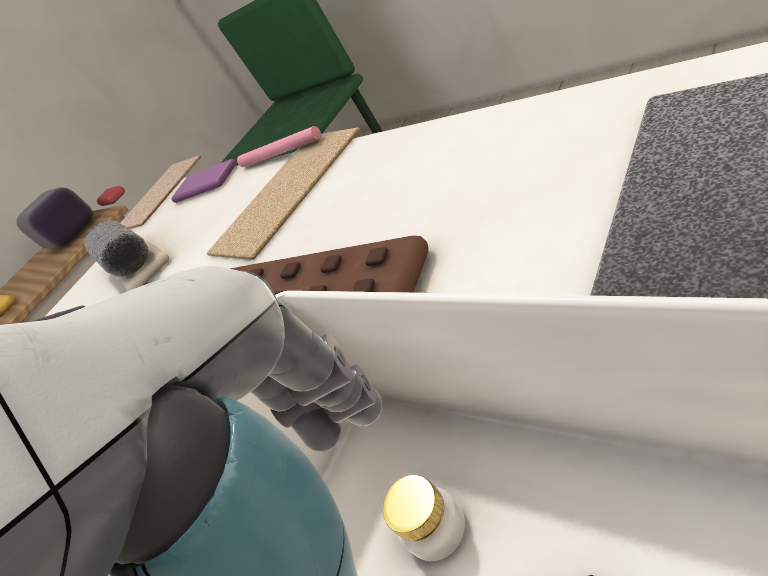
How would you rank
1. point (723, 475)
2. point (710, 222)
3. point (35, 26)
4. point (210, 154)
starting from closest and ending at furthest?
1. point (723, 475)
2. point (710, 222)
3. point (35, 26)
4. point (210, 154)

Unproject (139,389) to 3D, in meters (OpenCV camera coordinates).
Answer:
(-0.040, 0.017, 0.088)

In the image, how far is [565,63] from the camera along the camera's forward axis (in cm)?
237.9

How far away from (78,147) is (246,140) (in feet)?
2.83

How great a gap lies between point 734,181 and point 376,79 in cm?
258.8

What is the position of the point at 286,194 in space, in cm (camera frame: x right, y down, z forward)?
(-20.8, -19.9, 113.6)

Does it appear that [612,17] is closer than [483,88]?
Yes

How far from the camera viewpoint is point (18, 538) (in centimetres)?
6.2

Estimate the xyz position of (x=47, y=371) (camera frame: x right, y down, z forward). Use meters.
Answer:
(-0.048, 0.012, 0.077)

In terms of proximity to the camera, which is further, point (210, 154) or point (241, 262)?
point (210, 154)

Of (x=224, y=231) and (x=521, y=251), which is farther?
(x=224, y=231)

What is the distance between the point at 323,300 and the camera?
0.48 meters

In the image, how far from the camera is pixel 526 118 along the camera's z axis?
2.886 feet

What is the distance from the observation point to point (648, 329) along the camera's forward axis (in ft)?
1.05

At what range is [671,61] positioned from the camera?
6.981 feet

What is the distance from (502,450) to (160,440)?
17.69 inches

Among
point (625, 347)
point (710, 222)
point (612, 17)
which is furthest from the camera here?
point (612, 17)

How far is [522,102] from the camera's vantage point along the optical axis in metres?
0.92

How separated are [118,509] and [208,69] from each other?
3577mm

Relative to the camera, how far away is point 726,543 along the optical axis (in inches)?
14.32

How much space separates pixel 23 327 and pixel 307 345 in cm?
10.5

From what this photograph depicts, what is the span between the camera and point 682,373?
34.0 cm

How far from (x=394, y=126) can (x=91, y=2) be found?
1.67 metres
